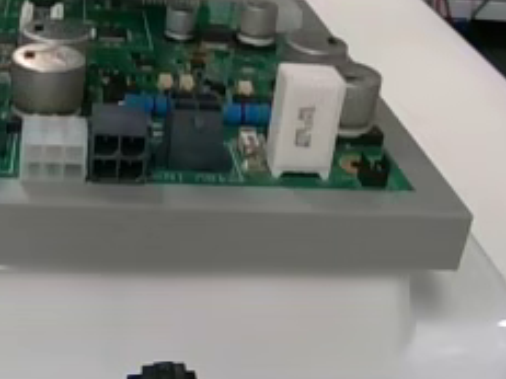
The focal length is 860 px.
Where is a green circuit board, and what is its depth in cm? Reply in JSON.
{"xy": [128, 53], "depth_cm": 25.7}
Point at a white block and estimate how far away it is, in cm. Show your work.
Position in the image: (305, 112)
Opposite edges: (297, 171), (314, 67)
Apparent size = sqrt((314 - 297)**2 + (171 - 67)**2) = 105 px
Real size ~ 2.4 cm
Depth = focal length * real size / apparent size = 860 * 2.4 / 105 = 19.7 cm
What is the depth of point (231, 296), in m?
0.199
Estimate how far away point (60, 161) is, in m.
0.184
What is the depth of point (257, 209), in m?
0.185
